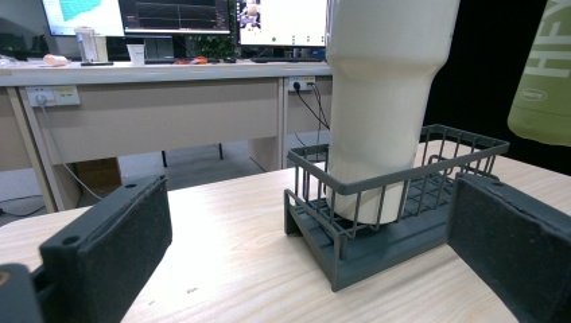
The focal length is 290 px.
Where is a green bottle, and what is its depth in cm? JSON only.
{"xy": [546, 81], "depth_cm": 23.4}
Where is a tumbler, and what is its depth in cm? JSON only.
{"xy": [384, 101], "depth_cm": 22.4}
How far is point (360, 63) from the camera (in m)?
0.216
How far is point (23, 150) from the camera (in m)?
1.257
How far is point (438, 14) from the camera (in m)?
0.195
